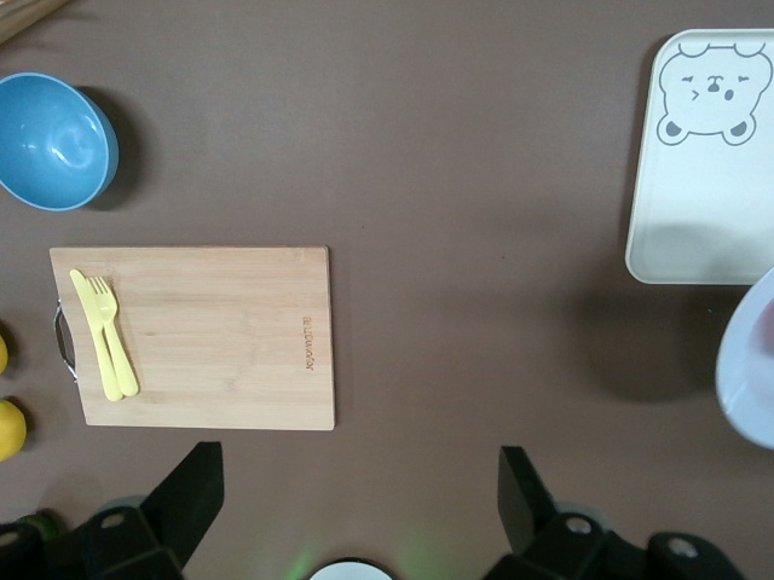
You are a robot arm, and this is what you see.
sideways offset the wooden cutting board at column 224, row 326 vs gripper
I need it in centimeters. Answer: Left 19.3 cm.
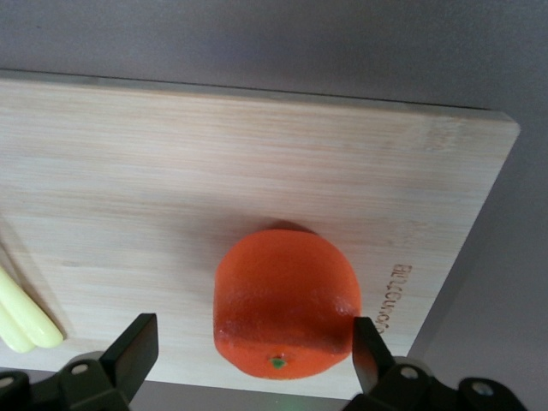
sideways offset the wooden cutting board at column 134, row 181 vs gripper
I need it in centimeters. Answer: Left 6.1 cm.
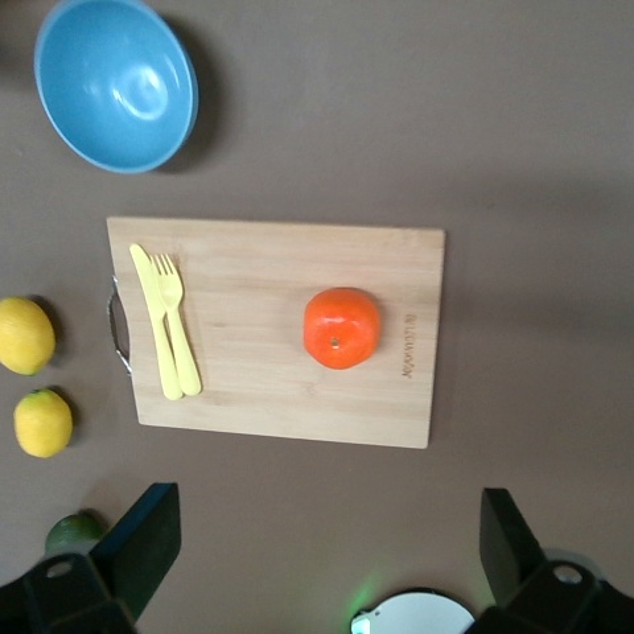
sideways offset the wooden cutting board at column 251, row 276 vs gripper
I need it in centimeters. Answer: Left 10.1 cm.
